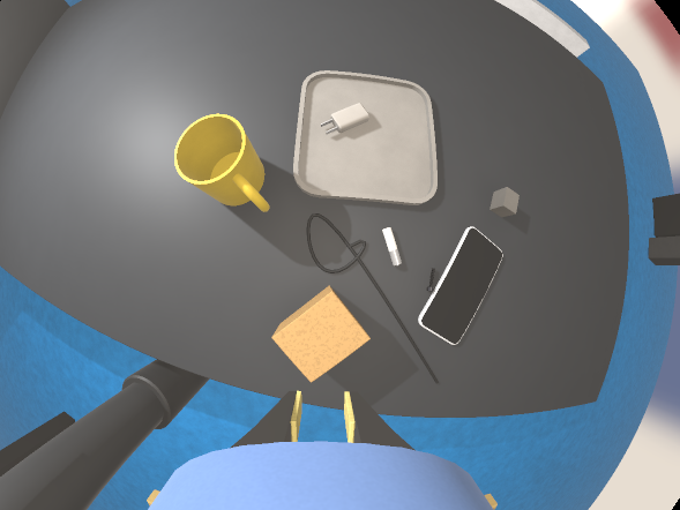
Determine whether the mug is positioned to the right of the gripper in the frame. No
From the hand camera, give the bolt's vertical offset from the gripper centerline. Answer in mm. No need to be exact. 47mm up
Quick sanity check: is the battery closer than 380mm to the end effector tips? Yes
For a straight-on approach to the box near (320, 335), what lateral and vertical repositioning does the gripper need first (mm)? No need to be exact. 3mm left, then 2mm up
